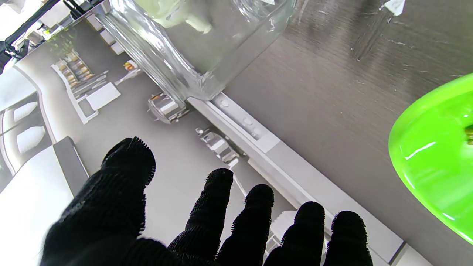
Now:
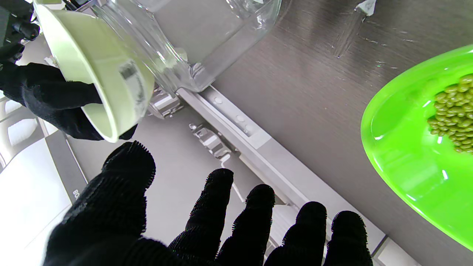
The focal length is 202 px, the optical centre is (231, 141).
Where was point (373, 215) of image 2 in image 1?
[389, 221]
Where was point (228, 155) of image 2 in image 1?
[236, 159]
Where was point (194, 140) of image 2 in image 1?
[202, 144]
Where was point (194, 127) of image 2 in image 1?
[201, 131]
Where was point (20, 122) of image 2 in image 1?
[28, 130]
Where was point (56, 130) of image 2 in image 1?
[63, 137]
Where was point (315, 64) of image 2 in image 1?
[331, 67]
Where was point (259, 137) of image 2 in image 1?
[268, 141]
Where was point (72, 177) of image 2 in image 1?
[79, 183]
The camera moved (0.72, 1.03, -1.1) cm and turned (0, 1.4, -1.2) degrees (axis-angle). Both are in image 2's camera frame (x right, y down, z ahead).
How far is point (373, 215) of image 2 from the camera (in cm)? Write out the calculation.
Same point in image 1: (389, 221)
Lens distortion: small
Without the rotation = (389, 221) rotated by (0, -1.4, 1.2) degrees = (380, 223)
Shift in y = 223 - 215 = 8 px, too small to triangulate
Depth by eye ≈ 39.1 cm
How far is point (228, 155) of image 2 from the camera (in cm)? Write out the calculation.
Same point in image 1: (236, 159)
Lens distortion: small
Without the rotation = (236, 159) rotated by (0, -1.4, 1.2) degrees = (231, 159)
Shift in y = 159 - 155 = 4 px, too small to triangulate
Depth by eye ≈ 52.1 cm
